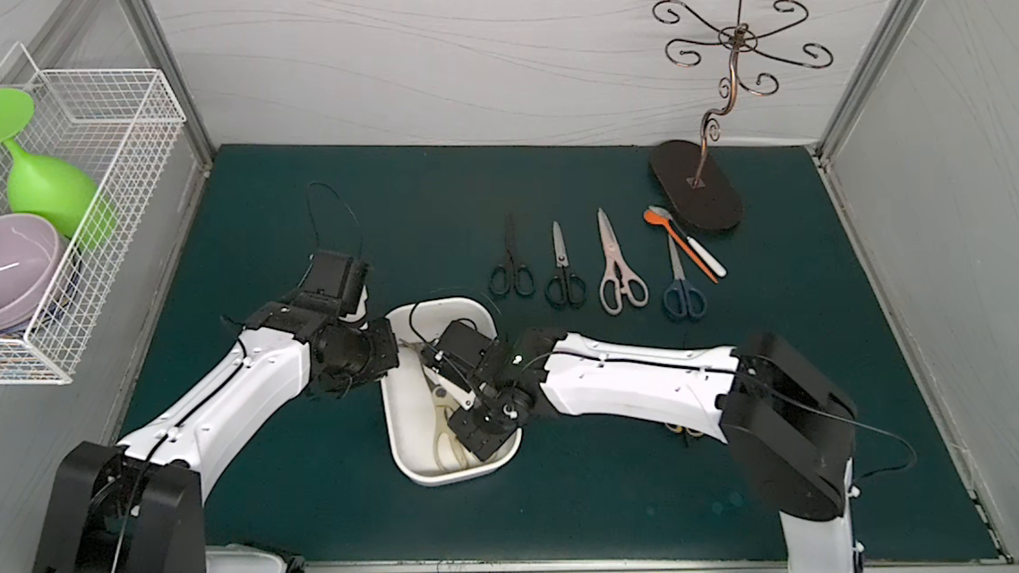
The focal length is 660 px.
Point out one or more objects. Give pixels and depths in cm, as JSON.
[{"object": "blue yellow handled scissors", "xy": [681, 298], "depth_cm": 102.6}, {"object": "large black scissors", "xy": [515, 276], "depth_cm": 106.0}, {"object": "pink scissors", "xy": [621, 285], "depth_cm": 104.3}, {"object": "black handled steel scissors", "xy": [567, 287], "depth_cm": 103.8}, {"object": "green plastic goblet", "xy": [36, 185], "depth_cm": 65.0}, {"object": "brown metal hook stand", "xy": [697, 180], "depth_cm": 116.0}]
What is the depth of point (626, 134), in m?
1.249
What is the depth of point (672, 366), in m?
0.550
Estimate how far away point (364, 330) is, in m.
0.804
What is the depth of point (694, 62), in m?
0.890
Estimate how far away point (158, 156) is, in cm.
76.9
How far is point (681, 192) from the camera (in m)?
1.157
